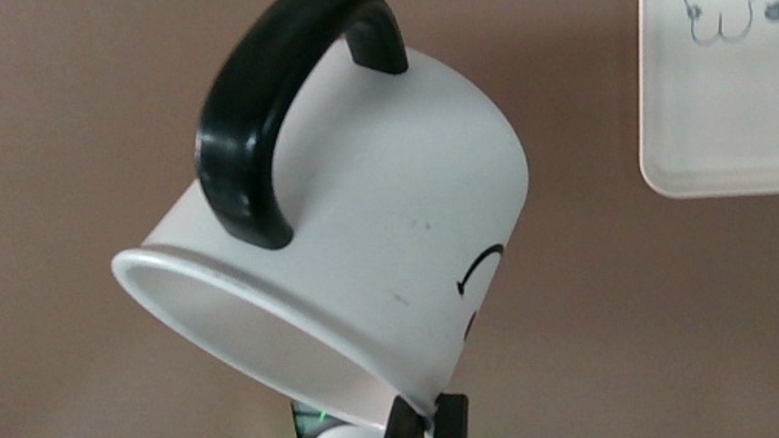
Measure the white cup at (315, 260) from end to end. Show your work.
Actual size: about 10.8 cm
Opposite edges: (250, 376), (430, 59)
Size in the image = sqrt((430 - 250)^2 + (376 - 59)^2) = 365 px
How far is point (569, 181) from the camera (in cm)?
50.0
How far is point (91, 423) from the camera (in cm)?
72.5
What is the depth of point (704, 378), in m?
0.579
